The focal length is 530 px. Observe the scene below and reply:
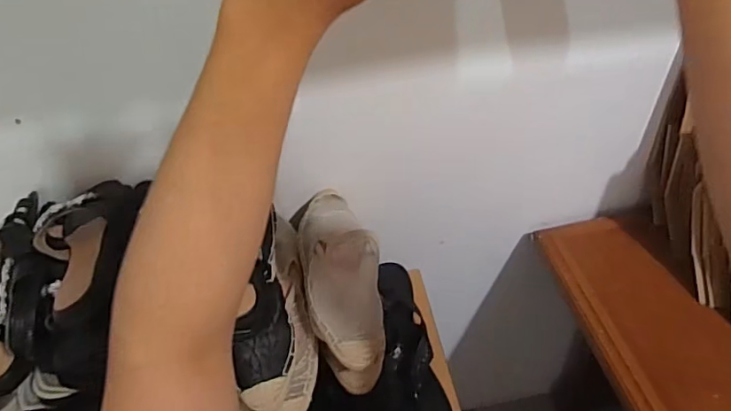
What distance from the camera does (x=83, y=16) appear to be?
64.5 centimetres

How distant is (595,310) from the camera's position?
2.666ft

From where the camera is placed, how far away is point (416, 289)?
2.900 feet

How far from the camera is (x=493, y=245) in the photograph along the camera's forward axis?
992 millimetres

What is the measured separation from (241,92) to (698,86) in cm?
22.3

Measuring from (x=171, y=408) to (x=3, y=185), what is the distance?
1.013m

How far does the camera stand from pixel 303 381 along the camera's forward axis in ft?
1.995

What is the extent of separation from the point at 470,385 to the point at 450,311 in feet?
1.738

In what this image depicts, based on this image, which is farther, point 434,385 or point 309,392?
point 434,385

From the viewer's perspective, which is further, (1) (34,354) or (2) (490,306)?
(2) (490,306)

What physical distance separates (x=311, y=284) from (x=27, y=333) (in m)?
0.303

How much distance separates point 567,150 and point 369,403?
1.708ft

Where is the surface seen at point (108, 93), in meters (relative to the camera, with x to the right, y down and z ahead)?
(-0.338, -0.148, 0.700)

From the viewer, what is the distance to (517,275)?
1442 millimetres

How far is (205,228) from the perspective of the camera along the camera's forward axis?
0.278m

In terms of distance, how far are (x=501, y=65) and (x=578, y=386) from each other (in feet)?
3.200

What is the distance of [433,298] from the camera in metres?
1.005

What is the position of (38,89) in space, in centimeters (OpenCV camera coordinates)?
(-40.0, -14.2, 65.2)

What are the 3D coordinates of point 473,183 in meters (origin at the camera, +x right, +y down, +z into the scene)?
(0.191, -0.038, 0.922)

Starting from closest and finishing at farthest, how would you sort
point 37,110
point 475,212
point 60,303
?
1. point 60,303
2. point 37,110
3. point 475,212

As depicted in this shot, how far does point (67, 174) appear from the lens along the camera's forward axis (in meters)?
0.736

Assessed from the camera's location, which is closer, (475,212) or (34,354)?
(34,354)

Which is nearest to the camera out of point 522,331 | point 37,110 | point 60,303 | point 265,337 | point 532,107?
point 60,303
